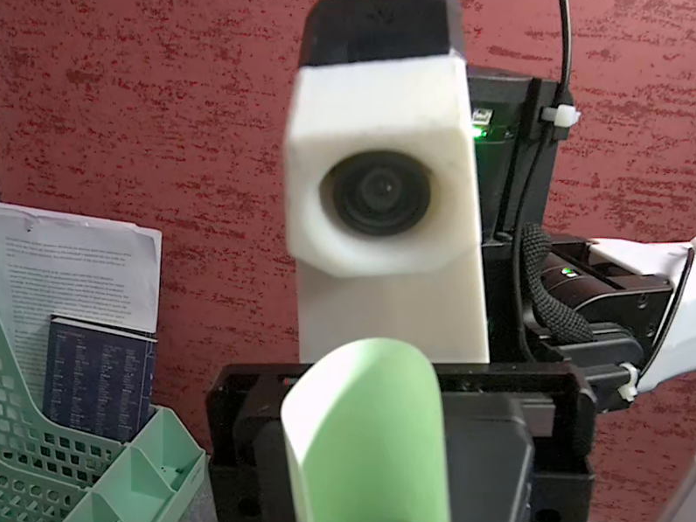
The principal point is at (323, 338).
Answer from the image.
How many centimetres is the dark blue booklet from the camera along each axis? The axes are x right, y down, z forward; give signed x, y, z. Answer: (-26.3, 2.3, 71.2)
